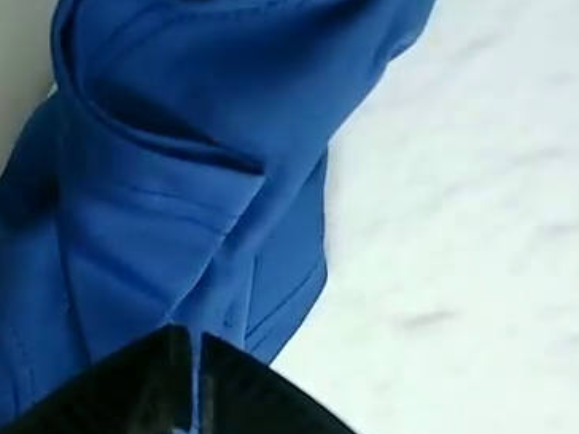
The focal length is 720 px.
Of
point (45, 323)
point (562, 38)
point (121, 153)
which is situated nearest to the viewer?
point (121, 153)

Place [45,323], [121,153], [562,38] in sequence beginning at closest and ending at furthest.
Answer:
[121,153]
[45,323]
[562,38]

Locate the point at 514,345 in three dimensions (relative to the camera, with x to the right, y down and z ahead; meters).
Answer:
(0.071, 0.041, 0.234)

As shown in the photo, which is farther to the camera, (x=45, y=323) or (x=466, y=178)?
(x=466, y=178)

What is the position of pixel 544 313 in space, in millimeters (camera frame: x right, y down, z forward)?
(79, 30, 229)

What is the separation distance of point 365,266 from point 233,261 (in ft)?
0.242

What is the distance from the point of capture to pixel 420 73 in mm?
195

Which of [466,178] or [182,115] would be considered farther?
[466,178]

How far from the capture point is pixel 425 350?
0.766 ft

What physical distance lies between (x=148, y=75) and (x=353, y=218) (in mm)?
94

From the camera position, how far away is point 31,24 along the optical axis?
0.185 m

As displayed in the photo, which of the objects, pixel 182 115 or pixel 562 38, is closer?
pixel 182 115

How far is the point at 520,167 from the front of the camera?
0.208 metres

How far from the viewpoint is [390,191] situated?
20.9cm

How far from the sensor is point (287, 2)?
0.136m

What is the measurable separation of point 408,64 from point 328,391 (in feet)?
0.360

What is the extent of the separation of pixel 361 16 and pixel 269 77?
2.1 centimetres

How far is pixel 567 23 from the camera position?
192 millimetres

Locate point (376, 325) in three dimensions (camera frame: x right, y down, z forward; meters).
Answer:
(0.027, 0.034, 0.229)

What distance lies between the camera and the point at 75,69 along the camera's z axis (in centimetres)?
13.2

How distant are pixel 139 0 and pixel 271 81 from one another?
29 mm

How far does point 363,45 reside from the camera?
5.56 inches

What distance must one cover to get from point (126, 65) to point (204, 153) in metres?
0.022
